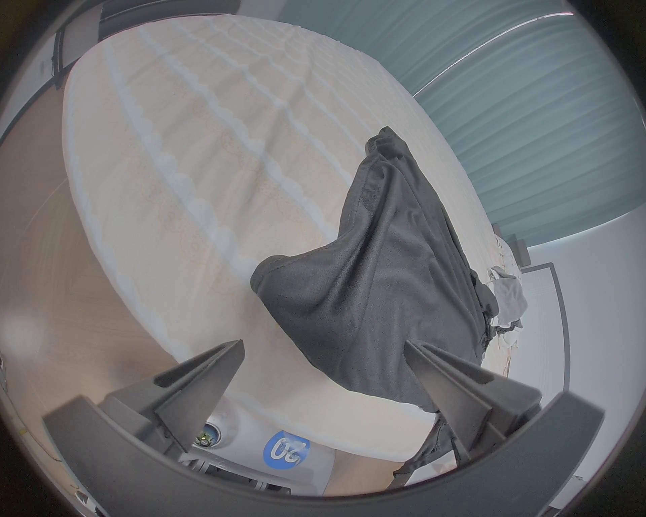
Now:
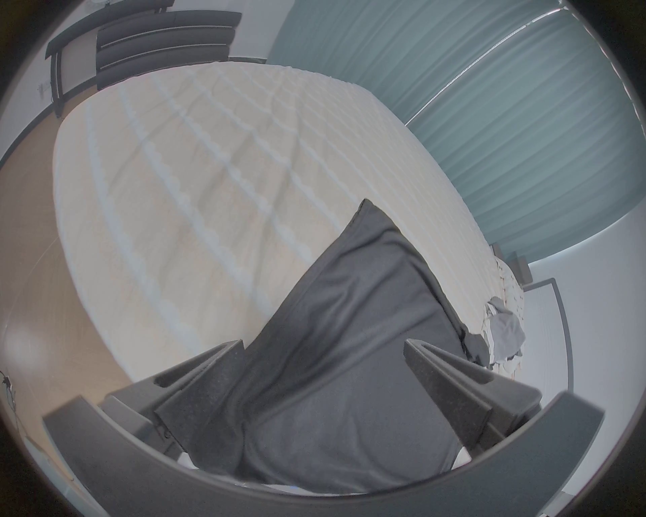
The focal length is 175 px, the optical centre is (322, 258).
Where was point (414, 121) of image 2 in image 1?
[417, 96]
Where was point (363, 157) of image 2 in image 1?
[371, 100]
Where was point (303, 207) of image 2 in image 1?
[317, 114]
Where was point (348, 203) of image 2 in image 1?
[359, 125]
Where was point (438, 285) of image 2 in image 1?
[448, 222]
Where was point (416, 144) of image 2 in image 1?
[421, 113]
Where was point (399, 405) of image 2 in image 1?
[421, 334]
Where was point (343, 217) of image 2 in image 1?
[354, 132]
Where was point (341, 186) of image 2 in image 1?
[352, 111]
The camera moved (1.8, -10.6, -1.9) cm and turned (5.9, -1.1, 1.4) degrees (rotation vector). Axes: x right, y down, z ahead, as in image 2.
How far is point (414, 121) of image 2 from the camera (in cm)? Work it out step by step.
Same point in image 1: (417, 96)
Lens distortion: too large to triangulate
Depth ≈ 106.0 cm
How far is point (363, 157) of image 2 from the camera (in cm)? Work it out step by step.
Same point in image 1: (371, 100)
Lens distortion: too large to triangulate
Depth ≈ 37.4 cm
